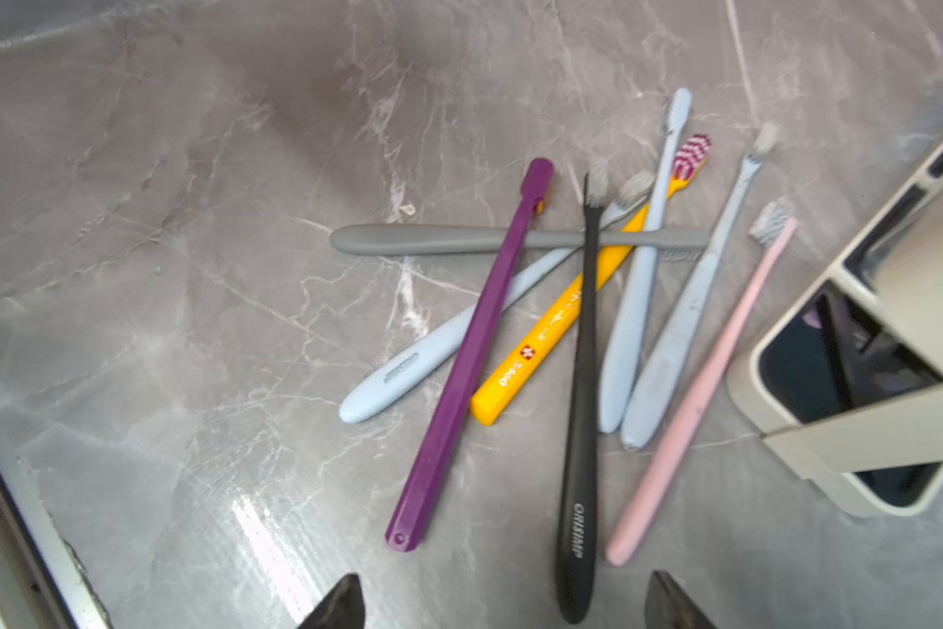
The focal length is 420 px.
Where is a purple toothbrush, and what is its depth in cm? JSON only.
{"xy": [426, 479], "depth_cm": 16.6}
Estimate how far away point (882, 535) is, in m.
0.172
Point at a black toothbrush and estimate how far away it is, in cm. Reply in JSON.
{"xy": [578, 496], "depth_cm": 16.5}
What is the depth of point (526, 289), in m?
0.204
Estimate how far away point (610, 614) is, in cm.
16.1
